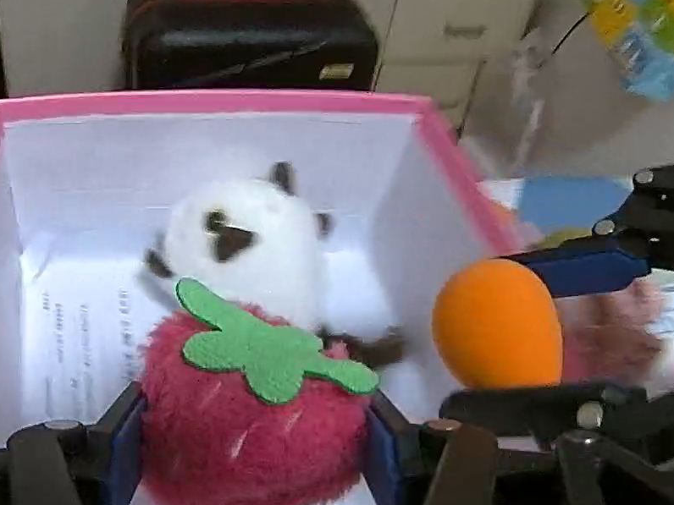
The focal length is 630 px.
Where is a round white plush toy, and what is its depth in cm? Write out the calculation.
Position in the image: (251, 236)
Edges: (177, 204), (323, 256)
Apparent size = √((323 − 177)² + (256 − 204)²) = 155 px
Actual size ≈ 7.0 cm
Depth = focal length × actual size ÷ apparent size = 630 × 7.0 ÷ 155 = 28.5 cm
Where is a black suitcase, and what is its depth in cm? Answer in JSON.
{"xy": [185, 37], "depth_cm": 78.9}
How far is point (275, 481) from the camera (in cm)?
12.7
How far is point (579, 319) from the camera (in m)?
0.292
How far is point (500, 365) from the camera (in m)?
0.170
